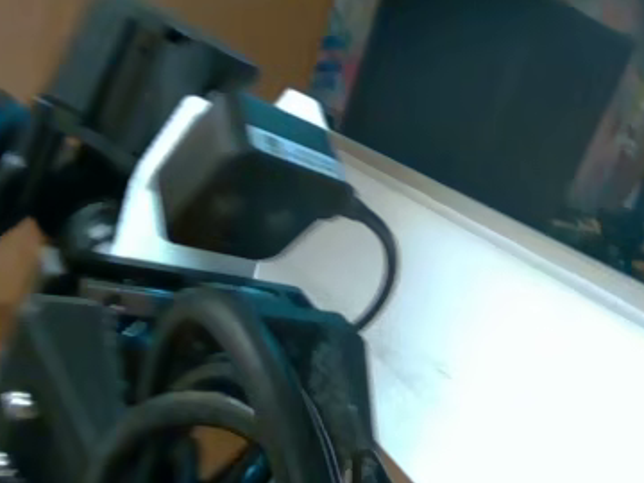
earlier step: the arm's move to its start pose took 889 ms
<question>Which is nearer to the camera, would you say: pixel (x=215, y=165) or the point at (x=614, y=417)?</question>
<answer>Pixel (x=215, y=165)</answer>
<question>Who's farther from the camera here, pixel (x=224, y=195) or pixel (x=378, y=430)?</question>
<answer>Pixel (x=378, y=430)</answer>
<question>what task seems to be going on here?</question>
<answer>it's not clear, since no object is plainly being handled and the view is mostly the robot's own hardware.</answer>
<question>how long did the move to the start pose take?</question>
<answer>889 ms</answer>
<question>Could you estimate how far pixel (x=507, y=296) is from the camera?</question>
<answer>0.709 m</answer>
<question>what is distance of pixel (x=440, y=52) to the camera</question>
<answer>1.088 m</answer>
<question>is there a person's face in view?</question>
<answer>no, there isn't</answer>
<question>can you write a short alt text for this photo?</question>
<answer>a blurry, tilted close-up of black robot hardware and cables beside a bright white surface.</answer>
